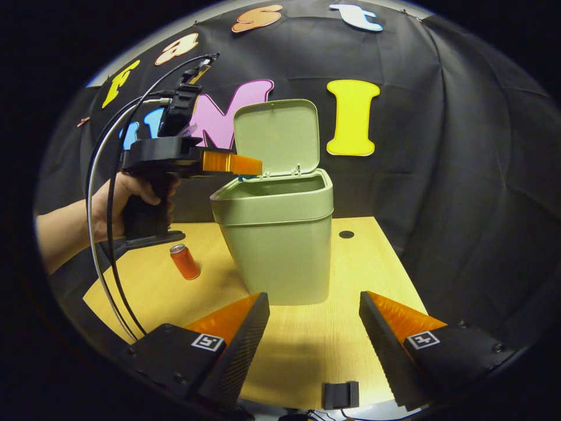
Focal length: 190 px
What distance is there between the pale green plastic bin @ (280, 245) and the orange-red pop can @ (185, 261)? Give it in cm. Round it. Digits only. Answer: 35
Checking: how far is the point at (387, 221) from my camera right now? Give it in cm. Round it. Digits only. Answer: 71
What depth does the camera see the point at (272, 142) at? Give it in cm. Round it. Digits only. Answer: 42
